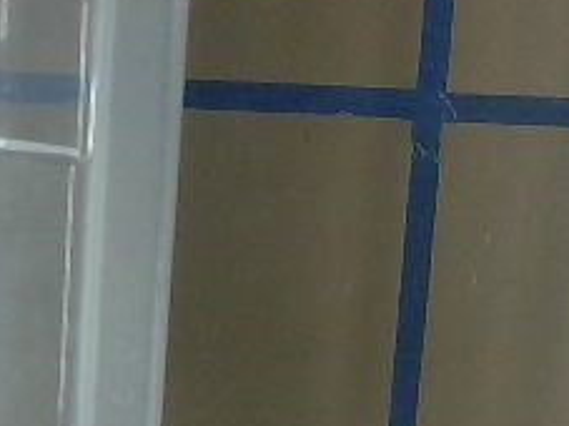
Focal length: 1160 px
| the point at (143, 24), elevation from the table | 7.2 in |
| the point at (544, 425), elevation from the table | 0.0 in |
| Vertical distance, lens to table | 14.9 in |
